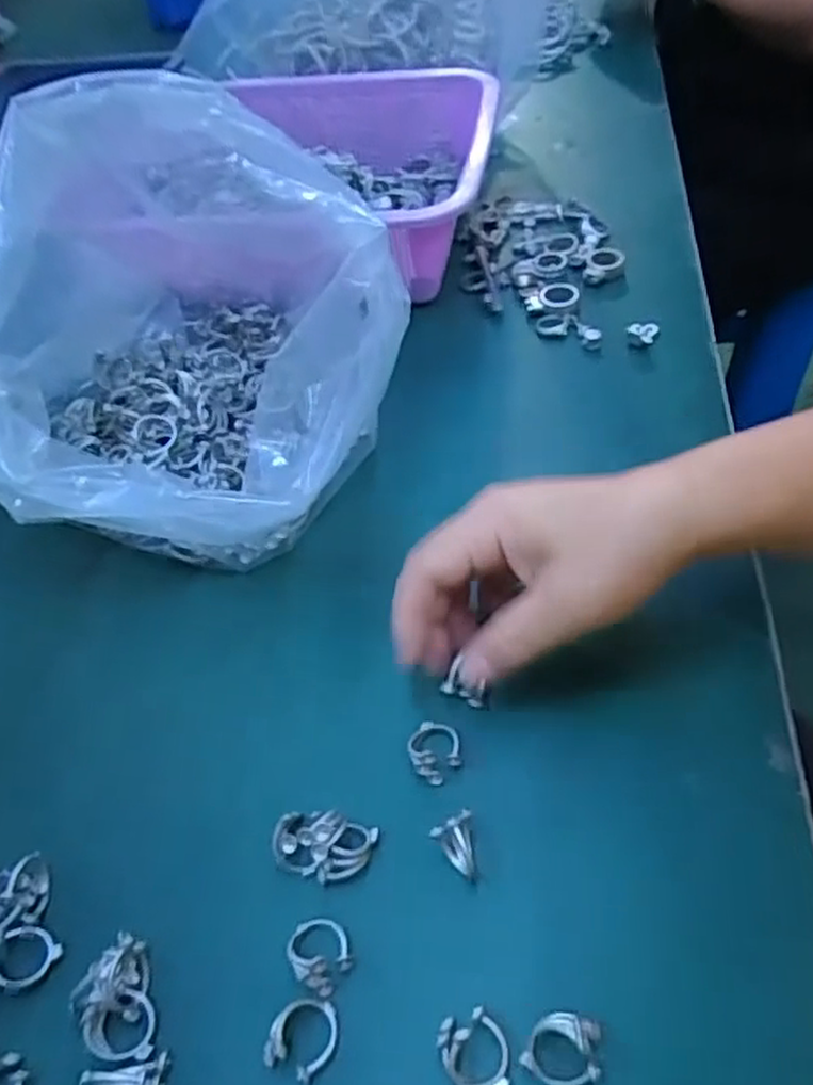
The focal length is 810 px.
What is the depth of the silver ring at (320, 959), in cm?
28.6
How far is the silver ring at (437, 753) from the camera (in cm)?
33.3
